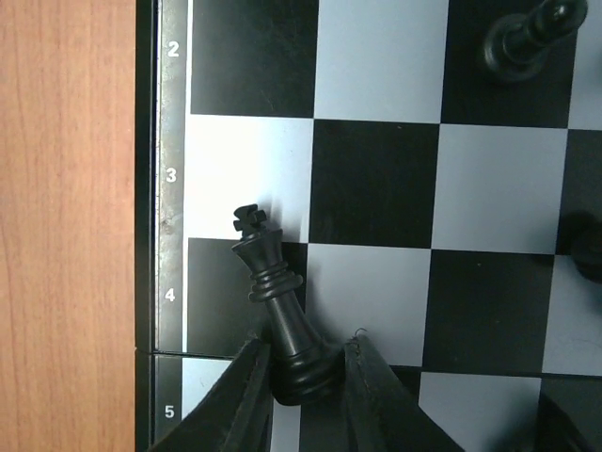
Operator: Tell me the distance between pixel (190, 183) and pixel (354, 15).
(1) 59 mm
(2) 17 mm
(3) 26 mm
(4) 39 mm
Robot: 1
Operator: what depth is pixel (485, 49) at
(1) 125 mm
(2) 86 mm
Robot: 2
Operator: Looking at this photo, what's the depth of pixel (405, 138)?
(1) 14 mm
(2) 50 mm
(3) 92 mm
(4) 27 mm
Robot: 3
